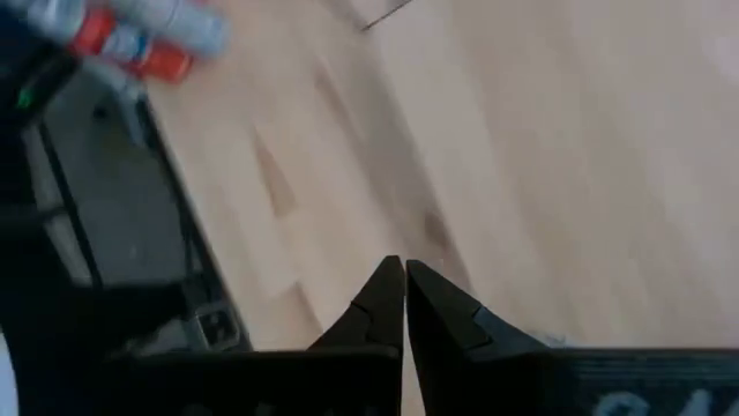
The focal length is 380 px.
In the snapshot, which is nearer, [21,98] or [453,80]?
[453,80]

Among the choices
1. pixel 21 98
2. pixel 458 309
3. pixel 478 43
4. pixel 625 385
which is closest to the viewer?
pixel 625 385

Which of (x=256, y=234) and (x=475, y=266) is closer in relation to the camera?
(x=475, y=266)

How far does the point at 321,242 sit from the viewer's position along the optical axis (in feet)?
1.281

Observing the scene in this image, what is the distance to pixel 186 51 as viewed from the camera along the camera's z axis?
0.421 metres

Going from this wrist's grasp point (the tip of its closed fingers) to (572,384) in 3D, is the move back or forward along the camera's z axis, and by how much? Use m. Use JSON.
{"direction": "back", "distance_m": 0.074}

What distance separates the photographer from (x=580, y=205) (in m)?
0.263

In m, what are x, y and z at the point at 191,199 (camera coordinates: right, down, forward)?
(-0.227, -0.011, 0.456)

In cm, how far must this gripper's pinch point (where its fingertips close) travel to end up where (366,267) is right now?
26.7

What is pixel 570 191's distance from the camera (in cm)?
26.5

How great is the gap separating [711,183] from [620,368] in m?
0.277

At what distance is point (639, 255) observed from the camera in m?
0.250

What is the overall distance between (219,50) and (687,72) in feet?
1.434

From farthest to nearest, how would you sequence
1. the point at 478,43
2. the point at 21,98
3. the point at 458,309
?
1. the point at 21,98
2. the point at 478,43
3. the point at 458,309

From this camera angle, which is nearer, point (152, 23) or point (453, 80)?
point (453, 80)

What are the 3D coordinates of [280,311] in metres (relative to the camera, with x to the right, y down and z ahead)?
(-0.106, 0.114, 0.411)

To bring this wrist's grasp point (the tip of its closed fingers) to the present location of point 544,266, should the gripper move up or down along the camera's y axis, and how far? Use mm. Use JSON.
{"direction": "down", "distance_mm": 24}

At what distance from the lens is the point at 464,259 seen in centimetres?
29.3

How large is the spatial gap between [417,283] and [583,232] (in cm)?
22.3

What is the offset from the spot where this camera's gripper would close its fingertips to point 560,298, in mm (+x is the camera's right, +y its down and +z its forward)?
(122, 47, 159)

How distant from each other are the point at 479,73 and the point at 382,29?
0.092 metres

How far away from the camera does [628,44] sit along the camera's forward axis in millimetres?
251

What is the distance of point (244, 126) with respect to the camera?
0.425 meters

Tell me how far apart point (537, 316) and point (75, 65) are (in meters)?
0.674

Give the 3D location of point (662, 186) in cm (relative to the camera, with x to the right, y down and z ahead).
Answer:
(18.9, -1.4, 24.5)

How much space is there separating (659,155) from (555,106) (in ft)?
0.240

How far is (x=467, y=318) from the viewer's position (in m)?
0.068
